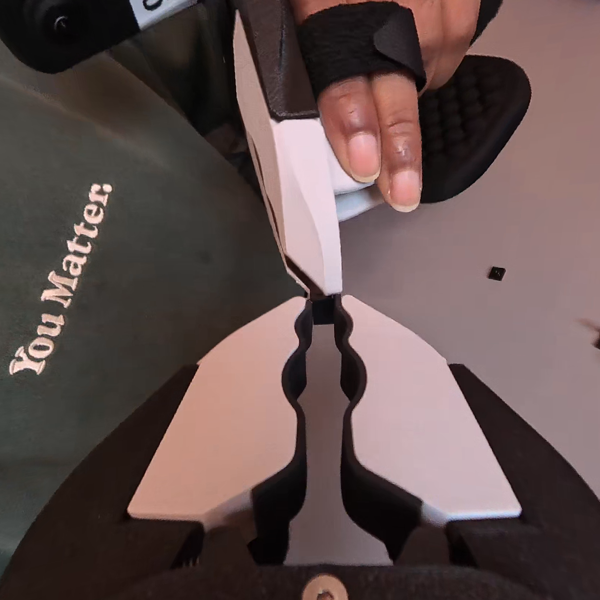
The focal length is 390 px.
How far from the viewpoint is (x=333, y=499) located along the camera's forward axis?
0.27 metres

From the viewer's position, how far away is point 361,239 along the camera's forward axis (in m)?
0.35

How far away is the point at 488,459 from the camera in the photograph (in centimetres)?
6.8

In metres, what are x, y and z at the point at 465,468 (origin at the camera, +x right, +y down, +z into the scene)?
(0.030, 0.031, 0.067)

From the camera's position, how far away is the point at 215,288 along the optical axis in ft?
1.00

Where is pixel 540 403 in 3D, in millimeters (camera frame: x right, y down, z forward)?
(135, 59, 208)

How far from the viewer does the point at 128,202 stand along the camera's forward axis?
28.1 cm

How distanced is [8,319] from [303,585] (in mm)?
250

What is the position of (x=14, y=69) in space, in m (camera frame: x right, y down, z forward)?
(-0.179, -0.143, 0.273)

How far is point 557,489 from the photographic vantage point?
0.203 feet

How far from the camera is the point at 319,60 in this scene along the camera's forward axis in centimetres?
12.7

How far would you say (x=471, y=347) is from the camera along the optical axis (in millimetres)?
246

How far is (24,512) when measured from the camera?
0.22 m
